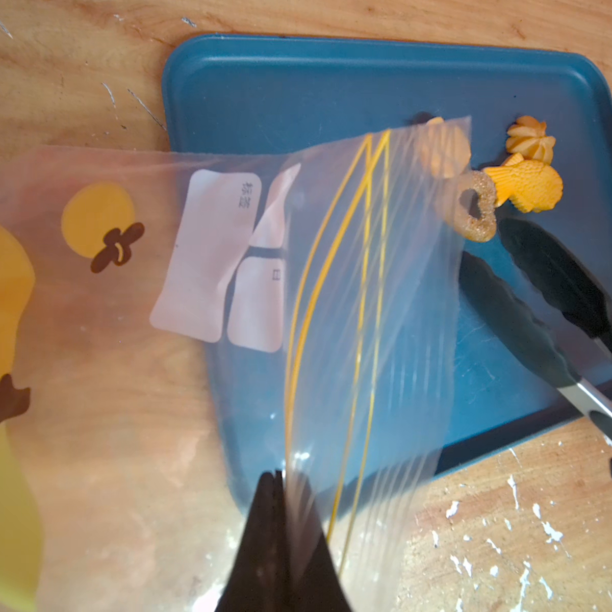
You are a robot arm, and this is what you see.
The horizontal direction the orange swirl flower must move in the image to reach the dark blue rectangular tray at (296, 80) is left.
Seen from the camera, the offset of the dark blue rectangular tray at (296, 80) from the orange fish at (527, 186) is 17 centimetres to the left, 6 centimetres up and 3 centimetres back.
